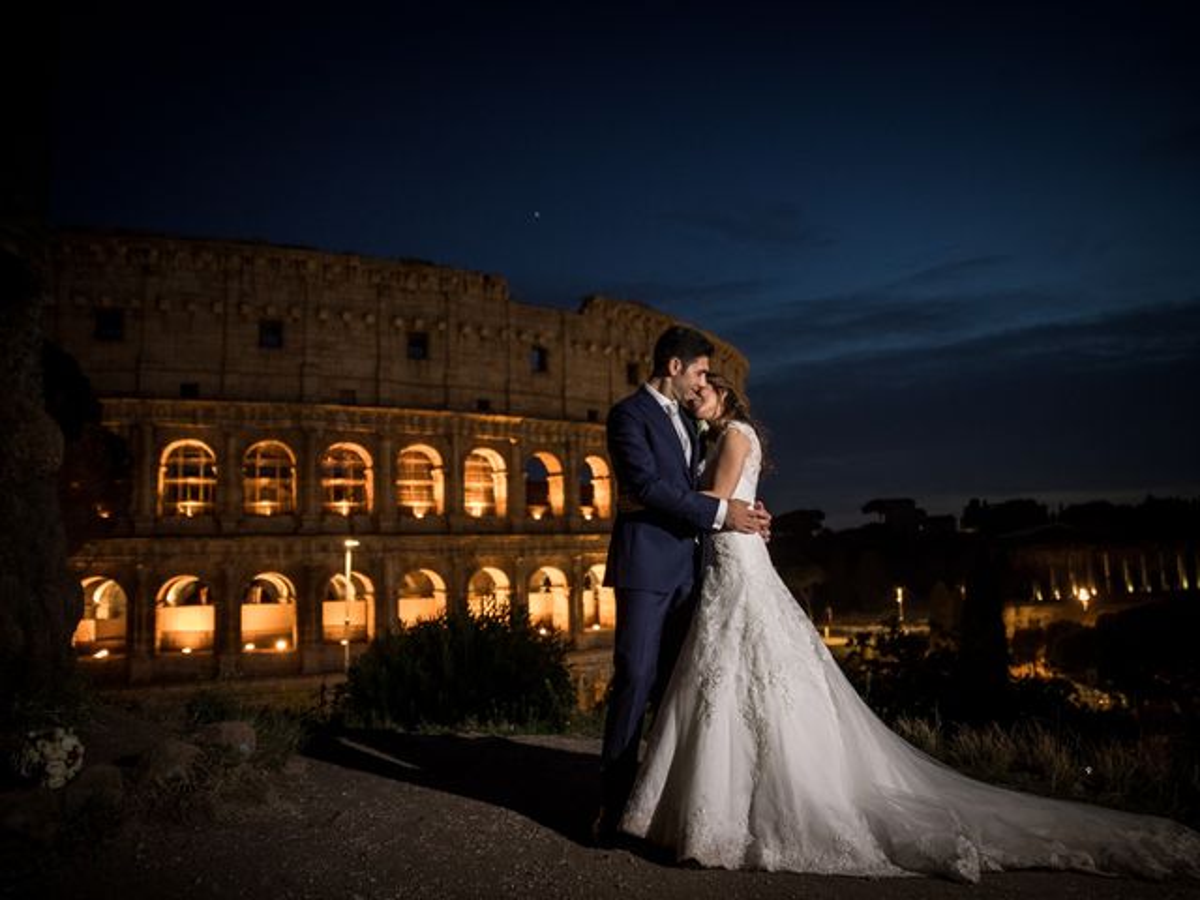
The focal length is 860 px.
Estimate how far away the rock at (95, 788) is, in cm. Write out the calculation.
Edges: (65, 789), (126, 789)
True span ≈ 31.8 cm
Apparent span = 126 − 65 = 61 px
Distance from the camera = focal length × true span / apparent span = 860 × 31.8 / 61 = 448.3 cm
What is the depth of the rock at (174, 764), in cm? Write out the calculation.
Edges: (141, 761), (198, 761)
True span ≈ 31.7 cm
Apparent span = 198 − 141 = 57 px
Distance from the camera = focal length × true span / apparent span = 860 × 31.7 / 57 = 478.3 cm
